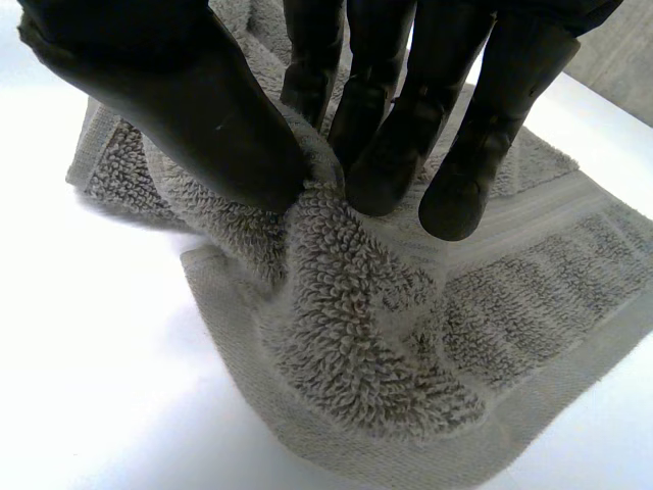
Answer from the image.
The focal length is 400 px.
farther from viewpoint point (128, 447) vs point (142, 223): Point (142, 223)
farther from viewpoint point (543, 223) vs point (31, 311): Point (543, 223)
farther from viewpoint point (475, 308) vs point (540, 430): Point (475, 308)
